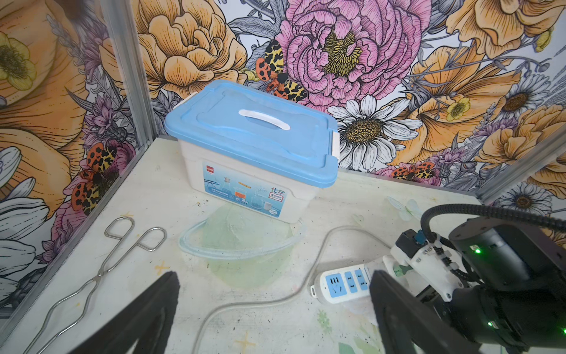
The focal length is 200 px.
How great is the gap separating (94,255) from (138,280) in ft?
0.301

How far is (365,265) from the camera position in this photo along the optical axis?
40.8 centimetres

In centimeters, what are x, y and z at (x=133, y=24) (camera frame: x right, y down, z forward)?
(-32.5, -31.2, 45.0)

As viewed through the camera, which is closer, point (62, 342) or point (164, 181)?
point (62, 342)

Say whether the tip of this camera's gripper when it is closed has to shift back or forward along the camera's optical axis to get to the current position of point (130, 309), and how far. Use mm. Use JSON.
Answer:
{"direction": "back", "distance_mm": 24}

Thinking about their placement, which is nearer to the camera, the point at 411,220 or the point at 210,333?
the point at 210,333

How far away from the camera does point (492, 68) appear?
0.501 metres

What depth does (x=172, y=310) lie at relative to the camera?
9.1 centimetres

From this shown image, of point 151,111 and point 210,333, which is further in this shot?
point 151,111

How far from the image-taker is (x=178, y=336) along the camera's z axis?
297 millimetres

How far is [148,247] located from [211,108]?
0.281m

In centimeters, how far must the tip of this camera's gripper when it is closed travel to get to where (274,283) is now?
31.8

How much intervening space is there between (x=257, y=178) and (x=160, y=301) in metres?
0.314

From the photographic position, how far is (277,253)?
417mm

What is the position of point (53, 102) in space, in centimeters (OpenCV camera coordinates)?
(-36.4, -10.4, 32.2)

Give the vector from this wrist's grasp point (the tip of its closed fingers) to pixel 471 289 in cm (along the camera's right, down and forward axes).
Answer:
(24.1, 8.7, 15.0)

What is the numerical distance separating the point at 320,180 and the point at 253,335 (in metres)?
0.258

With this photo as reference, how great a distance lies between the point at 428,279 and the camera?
11.34 inches

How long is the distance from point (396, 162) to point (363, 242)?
350mm

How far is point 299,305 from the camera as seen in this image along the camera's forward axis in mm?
360

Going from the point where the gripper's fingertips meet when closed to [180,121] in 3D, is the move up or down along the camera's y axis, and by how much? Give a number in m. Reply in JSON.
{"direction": "up", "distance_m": 0.136}

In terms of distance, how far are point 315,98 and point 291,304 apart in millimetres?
473

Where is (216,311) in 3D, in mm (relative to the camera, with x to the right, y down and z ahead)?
(-99, 216, 327)

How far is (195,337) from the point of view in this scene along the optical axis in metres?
0.300

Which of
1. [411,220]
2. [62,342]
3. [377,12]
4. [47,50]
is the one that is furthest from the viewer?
[411,220]

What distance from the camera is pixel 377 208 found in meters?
0.577

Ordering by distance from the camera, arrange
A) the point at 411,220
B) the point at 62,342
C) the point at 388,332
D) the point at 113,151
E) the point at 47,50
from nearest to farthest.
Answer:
the point at 388,332 → the point at 62,342 → the point at 47,50 → the point at 113,151 → the point at 411,220
